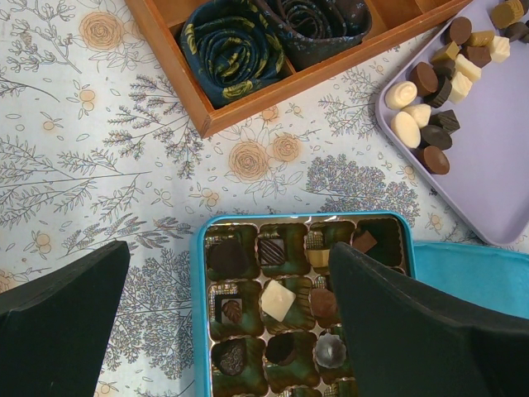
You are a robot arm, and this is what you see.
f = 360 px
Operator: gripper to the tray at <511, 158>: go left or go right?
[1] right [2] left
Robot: 1
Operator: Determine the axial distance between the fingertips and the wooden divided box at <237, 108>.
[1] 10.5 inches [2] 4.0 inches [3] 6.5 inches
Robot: 3
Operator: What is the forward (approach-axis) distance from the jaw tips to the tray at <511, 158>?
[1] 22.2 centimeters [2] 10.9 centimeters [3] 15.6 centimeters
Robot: 1
